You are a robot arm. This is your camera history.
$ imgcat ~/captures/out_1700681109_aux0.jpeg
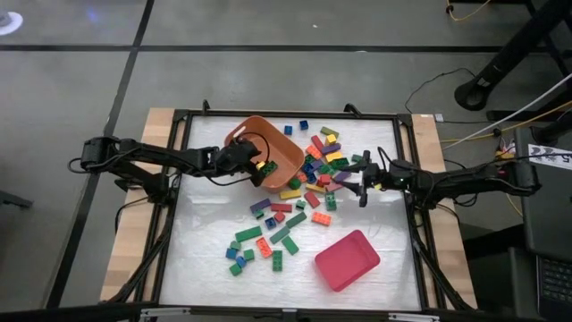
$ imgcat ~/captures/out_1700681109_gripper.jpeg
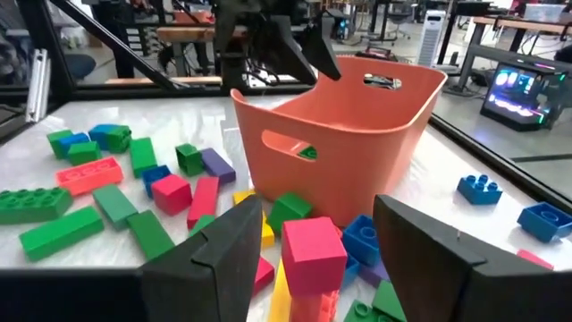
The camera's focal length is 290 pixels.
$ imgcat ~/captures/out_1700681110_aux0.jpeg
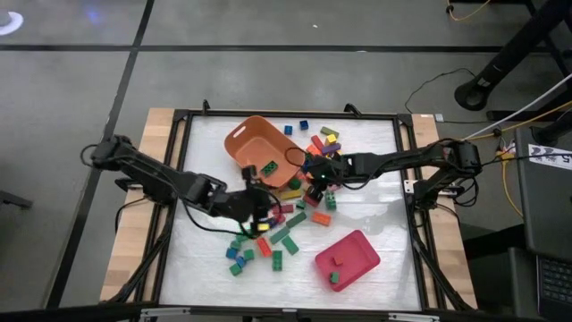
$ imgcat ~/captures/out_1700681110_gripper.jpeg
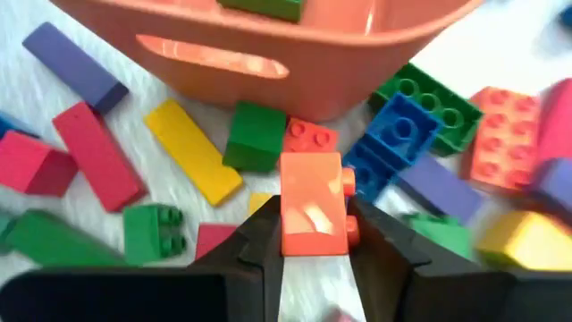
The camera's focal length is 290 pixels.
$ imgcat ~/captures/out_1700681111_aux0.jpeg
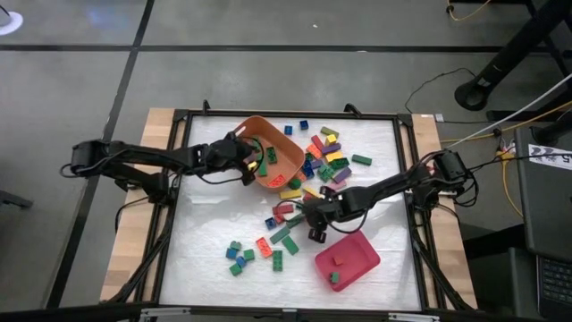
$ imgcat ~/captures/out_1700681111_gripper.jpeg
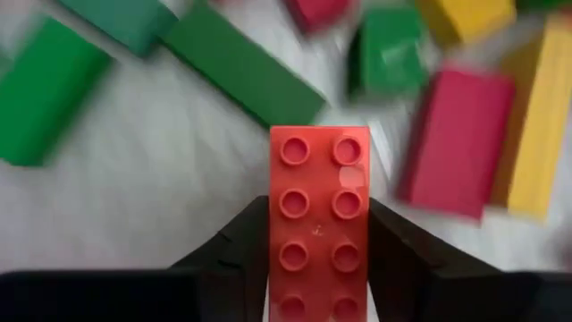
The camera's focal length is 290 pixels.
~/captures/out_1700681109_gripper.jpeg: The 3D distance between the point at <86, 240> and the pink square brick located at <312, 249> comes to 0.244 metres.
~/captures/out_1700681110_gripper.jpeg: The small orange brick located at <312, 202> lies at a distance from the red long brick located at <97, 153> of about 0.162 metres.
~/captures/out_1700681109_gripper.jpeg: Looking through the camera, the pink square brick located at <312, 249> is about 0.156 metres away.
